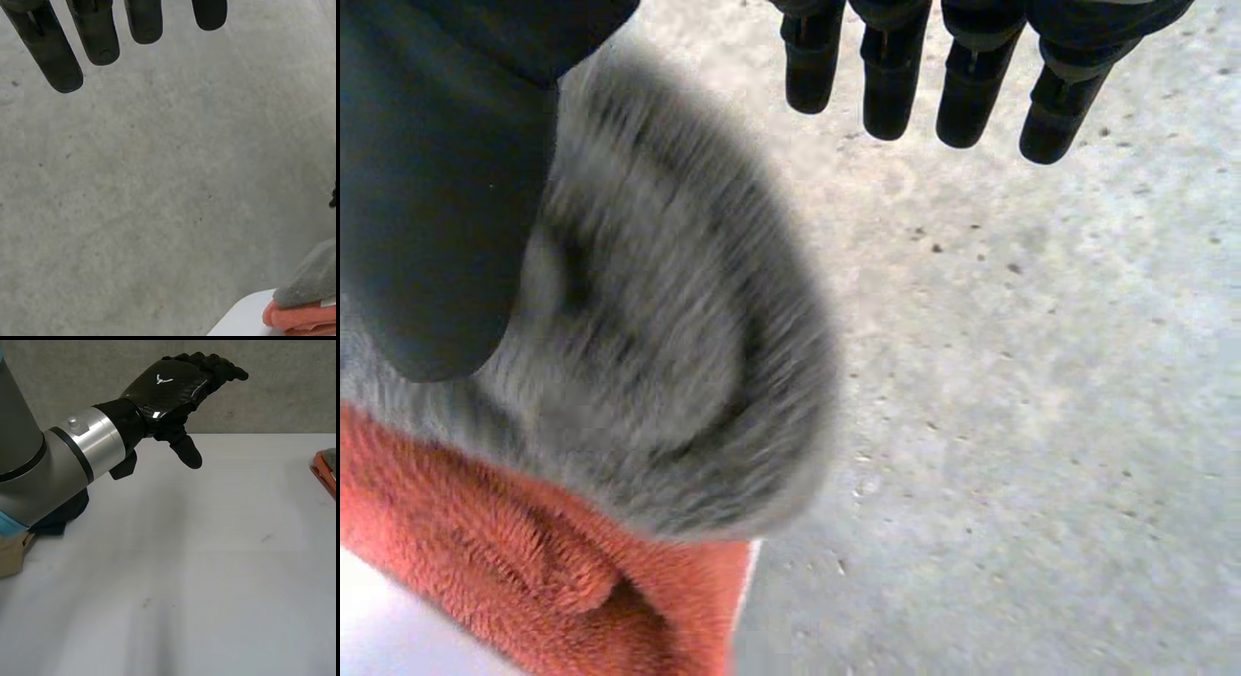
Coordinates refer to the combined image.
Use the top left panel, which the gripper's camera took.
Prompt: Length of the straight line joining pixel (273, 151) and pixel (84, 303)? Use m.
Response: I get 0.803 meters.

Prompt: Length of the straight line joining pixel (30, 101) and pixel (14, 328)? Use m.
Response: I get 0.381 meters.

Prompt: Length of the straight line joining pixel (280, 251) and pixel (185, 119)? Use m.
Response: I get 0.462 meters.

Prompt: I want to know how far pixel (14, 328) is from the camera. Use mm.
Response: Depth: 595 millimeters.

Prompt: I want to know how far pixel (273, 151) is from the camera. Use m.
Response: That's 1.256 meters.

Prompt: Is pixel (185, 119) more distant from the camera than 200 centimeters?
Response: no

